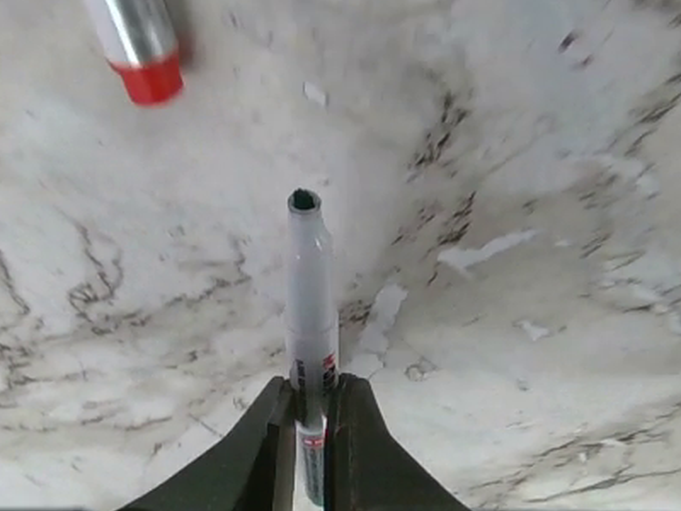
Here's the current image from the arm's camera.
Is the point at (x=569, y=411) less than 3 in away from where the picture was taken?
No
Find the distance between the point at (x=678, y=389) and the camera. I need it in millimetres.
~151 mm
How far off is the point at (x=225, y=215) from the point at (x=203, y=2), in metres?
~0.041 m
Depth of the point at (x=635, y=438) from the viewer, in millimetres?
~166 mm
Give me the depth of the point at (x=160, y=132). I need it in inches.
~4.7 in
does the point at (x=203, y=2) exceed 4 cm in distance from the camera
Yes
